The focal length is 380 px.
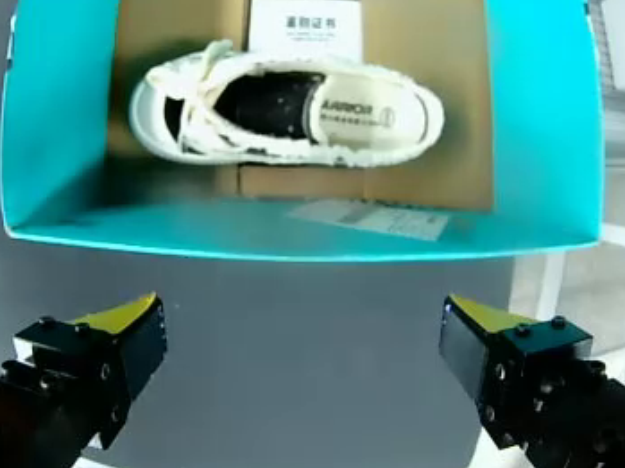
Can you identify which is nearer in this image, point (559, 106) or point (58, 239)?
point (58, 239)

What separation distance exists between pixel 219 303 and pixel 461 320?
0.965 feet

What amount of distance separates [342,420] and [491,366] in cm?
35.6

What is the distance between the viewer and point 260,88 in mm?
284

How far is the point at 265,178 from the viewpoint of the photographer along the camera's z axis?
1.120 ft

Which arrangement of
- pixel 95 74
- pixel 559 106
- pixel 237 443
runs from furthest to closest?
1. pixel 237 443
2. pixel 95 74
3. pixel 559 106

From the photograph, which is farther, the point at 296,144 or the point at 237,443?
the point at 237,443

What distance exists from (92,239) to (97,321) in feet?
0.42

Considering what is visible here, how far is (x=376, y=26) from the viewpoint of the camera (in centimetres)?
31.7

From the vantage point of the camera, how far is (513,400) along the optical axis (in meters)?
0.07

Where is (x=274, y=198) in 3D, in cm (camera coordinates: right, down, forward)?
(-3.4, -3.3, 34.5)

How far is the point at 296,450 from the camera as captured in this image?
1.316 feet

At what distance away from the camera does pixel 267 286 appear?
1.188ft

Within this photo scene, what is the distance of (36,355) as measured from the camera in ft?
0.22

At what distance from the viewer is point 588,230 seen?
21.2cm

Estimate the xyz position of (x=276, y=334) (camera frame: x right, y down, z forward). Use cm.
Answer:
(-3.5, 10.1, 37.2)

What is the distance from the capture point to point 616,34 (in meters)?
0.40

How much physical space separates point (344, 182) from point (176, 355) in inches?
9.93

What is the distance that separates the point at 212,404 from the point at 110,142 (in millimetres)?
298

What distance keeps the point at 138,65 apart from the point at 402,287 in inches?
13.35

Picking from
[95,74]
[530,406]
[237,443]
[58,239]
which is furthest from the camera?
[237,443]

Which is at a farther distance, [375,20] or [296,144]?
[375,20]

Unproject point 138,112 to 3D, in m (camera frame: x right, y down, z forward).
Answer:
(-0.142, -0.095, 0.274)
